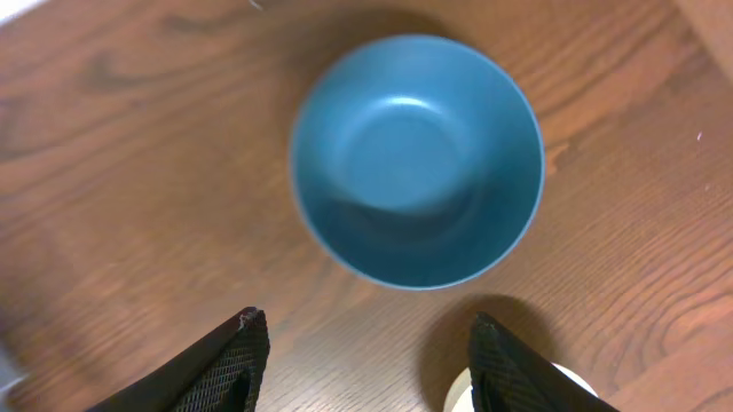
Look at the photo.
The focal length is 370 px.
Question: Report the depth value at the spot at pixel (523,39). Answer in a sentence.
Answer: The picture puts the spot at pixel (523,39) at a depth of 31.7 cm.

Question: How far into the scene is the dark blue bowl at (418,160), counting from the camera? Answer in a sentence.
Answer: The z-distance from the camera to the dark blue bowl at (418,160) is 30.7 cm.

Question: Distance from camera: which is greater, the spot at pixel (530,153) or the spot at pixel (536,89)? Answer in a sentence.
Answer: Out of the spot at pixel (530,153) and the spot at pixel (536,89), the one further from the camera is the spot at pixel (536,89).

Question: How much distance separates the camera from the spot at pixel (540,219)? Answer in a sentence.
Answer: The spot at pixel (540,219) appears at a camera distance of 31.0 cm.

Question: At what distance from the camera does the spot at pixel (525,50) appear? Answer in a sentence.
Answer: From where the picture was taken, the spot at pixel (525,50) is about 31.6 cm away.

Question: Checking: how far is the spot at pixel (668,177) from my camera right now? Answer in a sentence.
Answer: The spot at pixel (668,177) appears at a camera distance of 31.6 cm.

